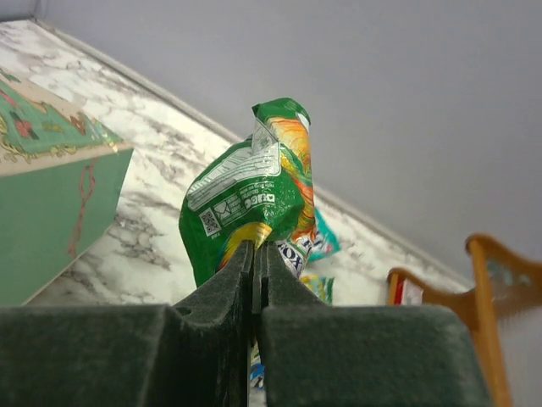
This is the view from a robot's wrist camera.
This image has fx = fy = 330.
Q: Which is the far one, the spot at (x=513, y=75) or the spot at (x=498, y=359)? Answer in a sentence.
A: Comparing the spot at (x=513, y=75) with the spot at (x=498, y=359), the object at greater depth is the spot at (x=513, y=75).
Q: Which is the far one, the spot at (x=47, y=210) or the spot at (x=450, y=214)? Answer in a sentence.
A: Comparing the spot at (x=47, y=210) with the spot at (x=450, y=214), the object at greater depth is the spot at (x=450, y=214).
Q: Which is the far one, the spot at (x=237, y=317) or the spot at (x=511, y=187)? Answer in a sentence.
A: Comparing the spot at (x=237, y=317) with the spot at (x=511, y=187), the object at greater depth is the spot at (x=511, y=187).
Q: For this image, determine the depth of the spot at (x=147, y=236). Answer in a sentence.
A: The spot at (x=147, y=236) appears at a camera distance of 0.444 m.
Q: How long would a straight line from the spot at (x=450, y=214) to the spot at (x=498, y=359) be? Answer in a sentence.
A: The estimated distance from the spot at (x=498, y=359) to the spot at (x=450, y=214) is 0.375 m.
